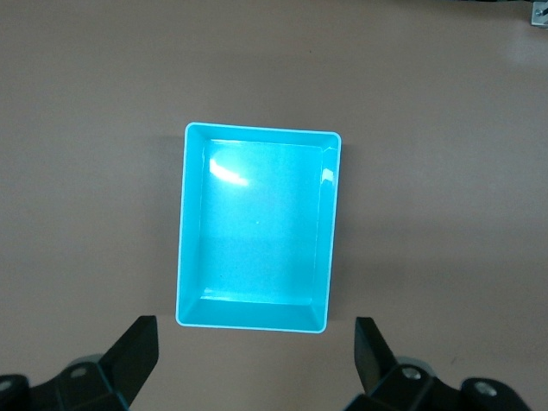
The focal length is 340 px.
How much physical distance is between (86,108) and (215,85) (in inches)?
9.28

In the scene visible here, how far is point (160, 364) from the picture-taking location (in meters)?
0.630

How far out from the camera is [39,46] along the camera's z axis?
1.962 feet

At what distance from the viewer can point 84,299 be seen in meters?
0.621

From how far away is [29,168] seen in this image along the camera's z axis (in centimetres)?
60.7

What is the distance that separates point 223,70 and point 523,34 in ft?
1.846

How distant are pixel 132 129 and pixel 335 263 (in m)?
0.449

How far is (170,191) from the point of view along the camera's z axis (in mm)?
616

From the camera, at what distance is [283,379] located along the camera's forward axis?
0.638 meters

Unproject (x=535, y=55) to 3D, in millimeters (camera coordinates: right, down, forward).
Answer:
(491, -281, 623)

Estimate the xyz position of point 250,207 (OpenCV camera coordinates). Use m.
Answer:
(-0.043, 0.004, 0.621)

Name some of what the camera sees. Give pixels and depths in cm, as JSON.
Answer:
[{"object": "container", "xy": [190, 233], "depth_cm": 56.8}]

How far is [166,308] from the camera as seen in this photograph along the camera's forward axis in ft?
2.052

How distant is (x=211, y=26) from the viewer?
605 mm

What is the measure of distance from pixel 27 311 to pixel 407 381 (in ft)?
2.407
